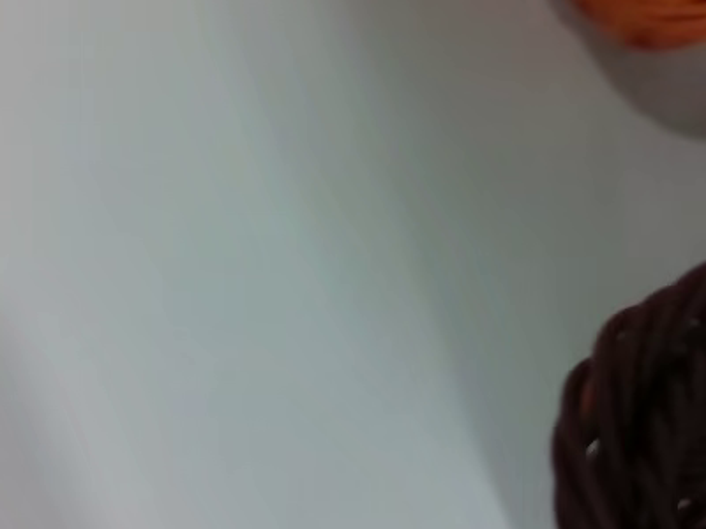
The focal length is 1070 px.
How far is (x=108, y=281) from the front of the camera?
304 mm

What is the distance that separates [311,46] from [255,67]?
1.8 cm

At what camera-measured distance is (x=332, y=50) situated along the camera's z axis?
322mm

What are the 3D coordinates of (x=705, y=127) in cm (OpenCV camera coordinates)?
(10.8, -4.2, 32.4)

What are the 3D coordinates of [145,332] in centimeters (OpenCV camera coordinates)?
(-5.7, 1.9, 30.2)

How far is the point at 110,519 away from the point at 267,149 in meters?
0.111

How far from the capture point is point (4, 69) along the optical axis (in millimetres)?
315

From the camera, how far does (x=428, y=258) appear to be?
0.311m

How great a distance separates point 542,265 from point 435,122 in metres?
0.054

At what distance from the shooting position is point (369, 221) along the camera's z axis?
312 millimetres

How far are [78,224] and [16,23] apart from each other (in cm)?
6.4

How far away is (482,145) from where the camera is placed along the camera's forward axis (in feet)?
1.046

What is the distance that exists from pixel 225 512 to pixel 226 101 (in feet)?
0.386

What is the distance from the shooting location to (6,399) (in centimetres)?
29.6

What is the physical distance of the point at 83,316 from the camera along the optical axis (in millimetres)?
302

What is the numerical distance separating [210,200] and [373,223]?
47 millimetres

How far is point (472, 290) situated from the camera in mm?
310

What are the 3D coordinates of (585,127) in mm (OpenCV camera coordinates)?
(71, -42, 322)
